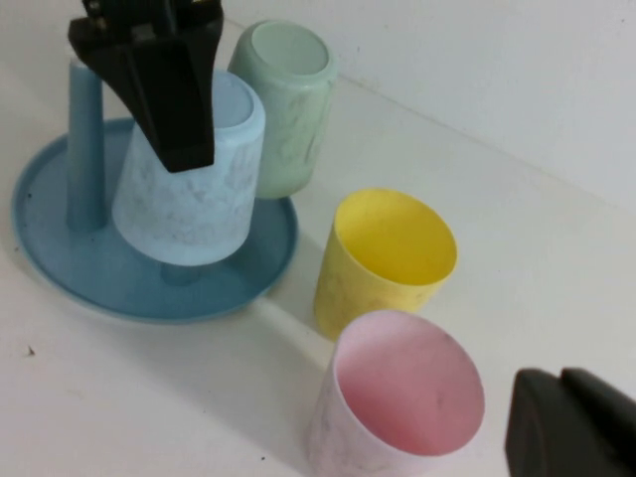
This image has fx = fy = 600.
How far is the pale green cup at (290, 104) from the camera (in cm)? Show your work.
Real span: about 9.8 cm
Opposite edges: (271, 19), (308, 182)
Span in the image = sqrt((308 - 271)^2 + (182 - 19)^2) = 167 px
Distance = focal length * real span / span in the image = 600 * 9.8 / 167 = 35.2 cm
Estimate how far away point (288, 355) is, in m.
0.361
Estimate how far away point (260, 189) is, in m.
0.363
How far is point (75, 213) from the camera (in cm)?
36.4
